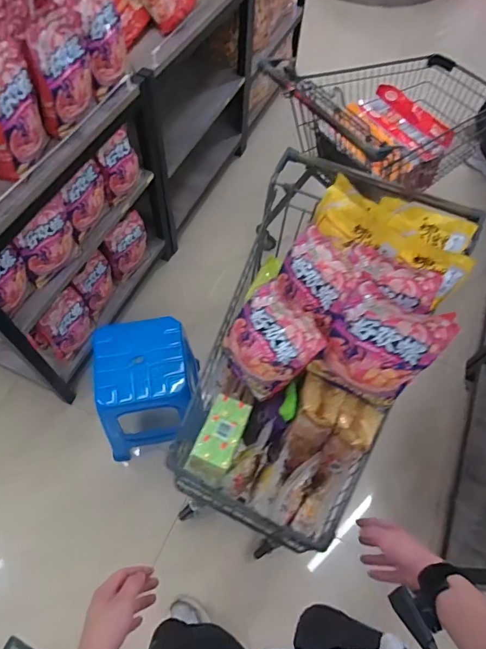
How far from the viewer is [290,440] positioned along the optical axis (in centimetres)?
93.1

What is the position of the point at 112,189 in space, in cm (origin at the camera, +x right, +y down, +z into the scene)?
(-43.8, -45.1, 138.9)

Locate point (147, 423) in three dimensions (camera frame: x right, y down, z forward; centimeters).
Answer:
(-37.7, 38.8, 166.9)

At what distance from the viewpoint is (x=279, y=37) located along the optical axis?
2.455m

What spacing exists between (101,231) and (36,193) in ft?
1.299

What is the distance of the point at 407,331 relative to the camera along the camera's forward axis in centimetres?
74.3

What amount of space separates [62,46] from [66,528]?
183.4cm

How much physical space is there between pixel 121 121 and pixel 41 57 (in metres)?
0.366

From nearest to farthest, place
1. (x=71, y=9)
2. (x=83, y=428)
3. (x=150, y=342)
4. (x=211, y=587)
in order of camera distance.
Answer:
(x=71, y=9)
(x=150, y=342)
(x=211, y=587)
(x=83, y=428)

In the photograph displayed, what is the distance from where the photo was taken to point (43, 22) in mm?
967

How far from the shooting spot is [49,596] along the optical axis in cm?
183.9

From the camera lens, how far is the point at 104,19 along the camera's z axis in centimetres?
111.1

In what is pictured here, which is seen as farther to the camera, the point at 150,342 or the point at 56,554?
the point at 56,554

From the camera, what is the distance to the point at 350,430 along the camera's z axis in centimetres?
81.8

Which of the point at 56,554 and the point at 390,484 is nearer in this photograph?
the point at 390,484

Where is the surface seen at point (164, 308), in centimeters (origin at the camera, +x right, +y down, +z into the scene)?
(-43.2, -9.0, 229.8)

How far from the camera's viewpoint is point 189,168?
6.843 feet

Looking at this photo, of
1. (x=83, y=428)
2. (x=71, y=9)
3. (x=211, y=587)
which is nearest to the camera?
(x=71, y=9)

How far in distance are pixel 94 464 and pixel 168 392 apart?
88.9cm

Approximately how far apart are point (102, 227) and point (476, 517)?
5.049 feet

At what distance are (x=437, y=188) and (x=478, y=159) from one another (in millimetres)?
248

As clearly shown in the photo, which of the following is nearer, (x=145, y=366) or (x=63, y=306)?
(x=145, y=366)

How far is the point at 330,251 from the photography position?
85.9 centimetres
